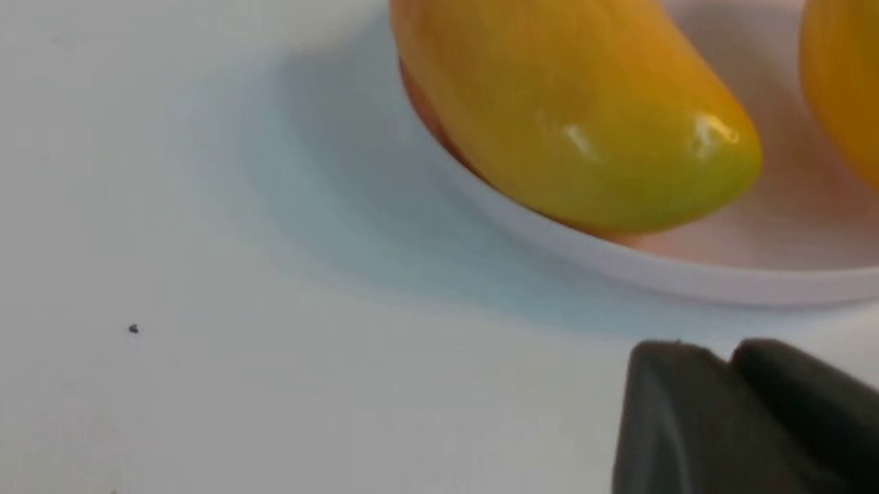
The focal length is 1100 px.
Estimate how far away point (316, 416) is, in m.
0.264
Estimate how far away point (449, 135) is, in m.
0.297
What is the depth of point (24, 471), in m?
0.259
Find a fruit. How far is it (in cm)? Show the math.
Pixel: (548, 62)
Edge pixels: (464, 158), (659, 5)
Size in pixels = sqrt((659 - 464)^2 + (158 - 5)^2) = 248 px
Physical size ≈ 6.2 cm
Distance = focal length * physical size / size in pixels = 1100 * 6.2 / 248 = 27.5 cm
